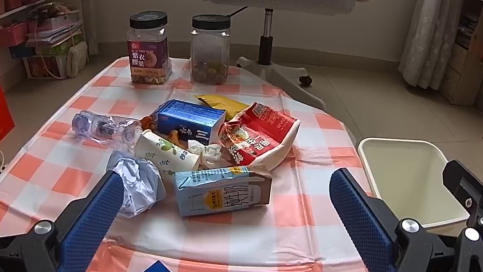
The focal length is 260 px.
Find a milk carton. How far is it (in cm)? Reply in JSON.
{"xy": [223, 196], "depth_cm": 30.6}
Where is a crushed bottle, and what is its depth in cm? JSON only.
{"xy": [104, 126], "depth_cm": 34.7}
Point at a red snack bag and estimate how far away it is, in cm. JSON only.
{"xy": [257, 132], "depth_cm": 40.8}
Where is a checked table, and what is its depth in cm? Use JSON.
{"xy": [274, 247], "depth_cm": 26.8}
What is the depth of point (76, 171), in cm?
35.3
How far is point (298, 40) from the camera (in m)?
1.47
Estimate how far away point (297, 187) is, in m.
0.35
